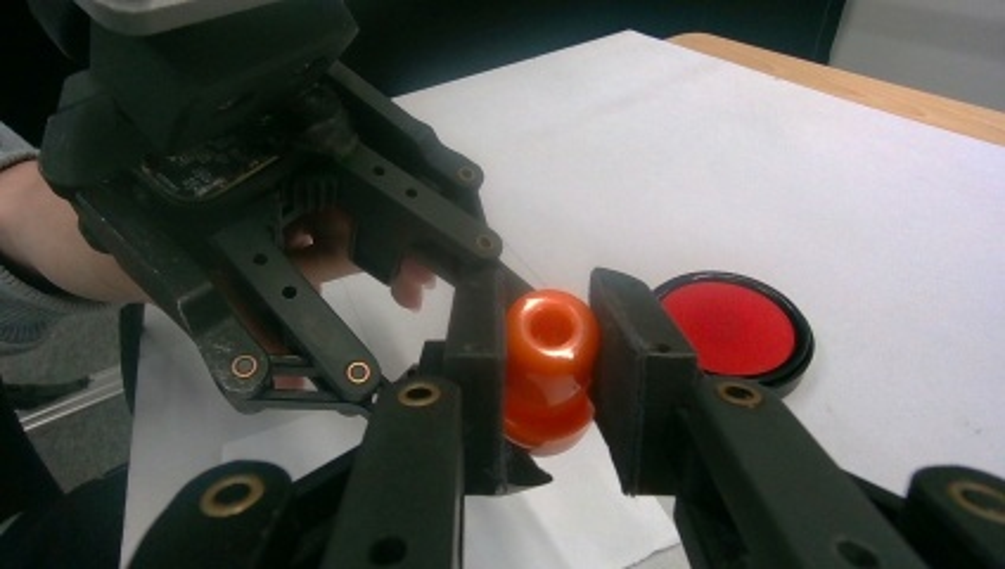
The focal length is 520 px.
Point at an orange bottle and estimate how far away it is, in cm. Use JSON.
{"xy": [553, 330], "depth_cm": 9.4}
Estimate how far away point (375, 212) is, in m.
0.139
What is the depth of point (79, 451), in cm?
100.3
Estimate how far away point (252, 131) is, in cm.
12.0
